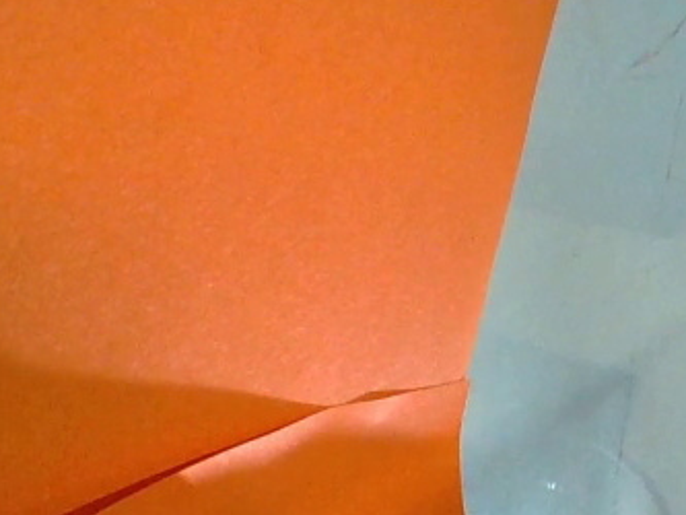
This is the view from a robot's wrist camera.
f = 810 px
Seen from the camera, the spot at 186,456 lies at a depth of 8.2 cm.
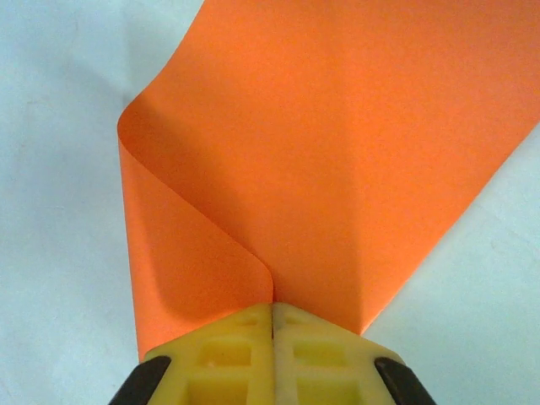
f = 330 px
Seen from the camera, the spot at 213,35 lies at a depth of 10.5 cm.
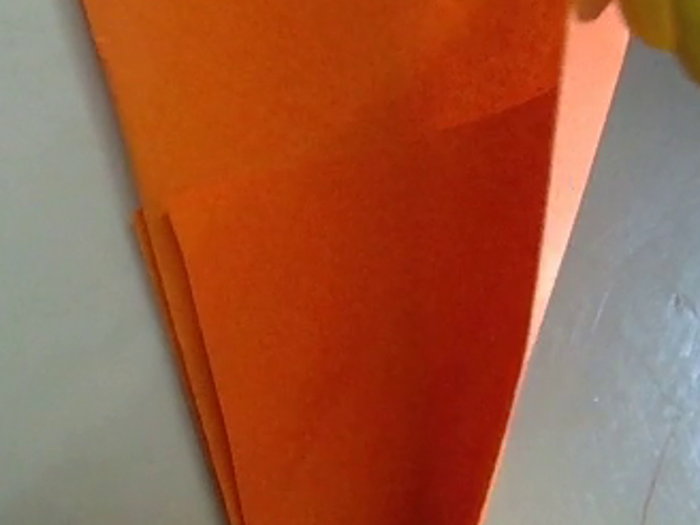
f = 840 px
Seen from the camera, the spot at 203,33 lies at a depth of 7.9 cm.
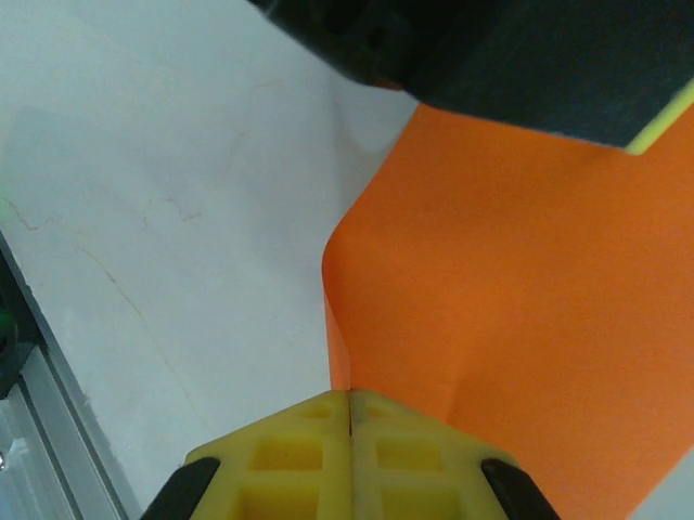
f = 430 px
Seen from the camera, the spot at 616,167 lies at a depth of 8.5 cm.
